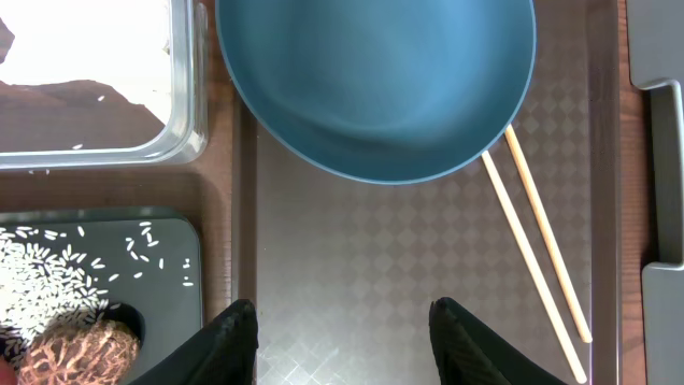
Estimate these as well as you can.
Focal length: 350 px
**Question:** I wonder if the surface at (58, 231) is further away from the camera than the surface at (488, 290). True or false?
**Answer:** false

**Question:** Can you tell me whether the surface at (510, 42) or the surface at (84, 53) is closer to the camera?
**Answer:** the surface at (84, 53)

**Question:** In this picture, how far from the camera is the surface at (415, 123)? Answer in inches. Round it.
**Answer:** 10 inches

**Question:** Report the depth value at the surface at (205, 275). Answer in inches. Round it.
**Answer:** 9 inches

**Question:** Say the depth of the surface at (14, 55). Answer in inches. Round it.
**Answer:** 8 inches

